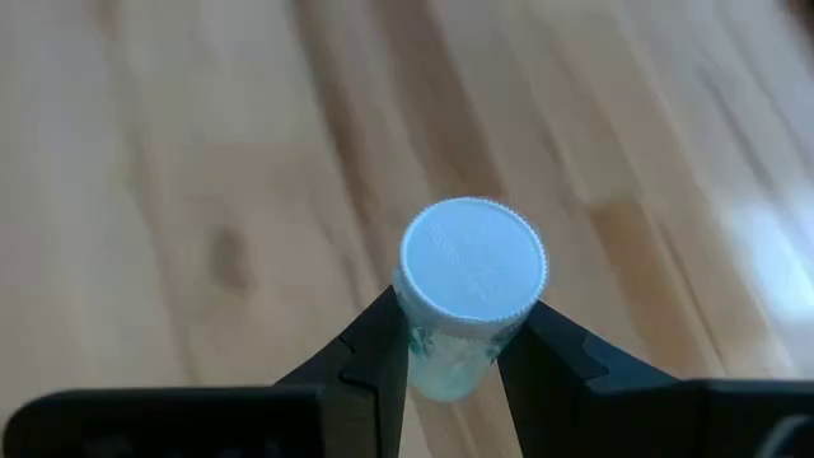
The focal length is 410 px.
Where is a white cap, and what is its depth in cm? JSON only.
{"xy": [473, 266], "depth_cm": 7.4}
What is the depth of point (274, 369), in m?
0.191
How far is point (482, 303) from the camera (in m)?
0.071
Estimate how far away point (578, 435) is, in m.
0.061
